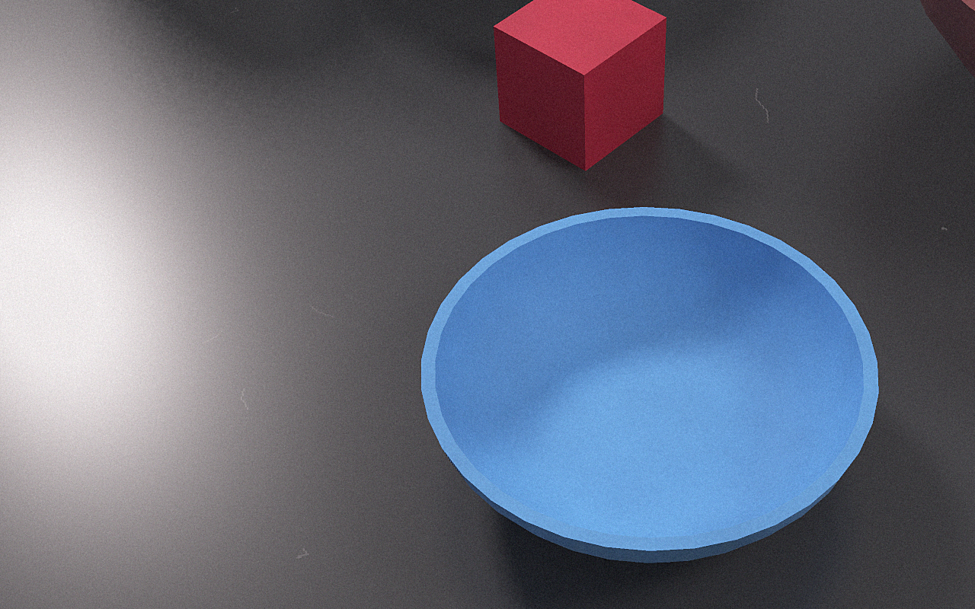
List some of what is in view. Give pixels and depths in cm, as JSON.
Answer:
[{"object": "block", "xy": [580, 74], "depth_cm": 37.4}]

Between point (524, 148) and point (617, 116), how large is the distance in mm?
27

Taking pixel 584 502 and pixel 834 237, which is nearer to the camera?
pixel 584 502

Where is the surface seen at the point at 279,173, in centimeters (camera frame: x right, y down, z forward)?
(-5.6, -3.5, 40.3)

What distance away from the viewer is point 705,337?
0.34 metres

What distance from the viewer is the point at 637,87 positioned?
395 mm

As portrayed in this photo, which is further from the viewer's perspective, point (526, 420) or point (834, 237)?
point (834, 237)

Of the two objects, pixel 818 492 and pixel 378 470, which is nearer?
pixel 818 492

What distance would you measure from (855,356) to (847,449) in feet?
0.09

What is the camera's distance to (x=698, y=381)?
338mm

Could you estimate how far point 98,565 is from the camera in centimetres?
31.8

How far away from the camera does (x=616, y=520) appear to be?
31.2cm

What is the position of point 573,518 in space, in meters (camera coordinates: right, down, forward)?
(0.018, 0.045, 0.312)

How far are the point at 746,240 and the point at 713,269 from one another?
0.44 inches

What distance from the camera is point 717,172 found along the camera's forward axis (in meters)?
0.39

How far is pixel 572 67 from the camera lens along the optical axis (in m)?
0.38

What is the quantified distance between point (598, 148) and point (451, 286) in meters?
0.06

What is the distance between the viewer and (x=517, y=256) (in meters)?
0.34
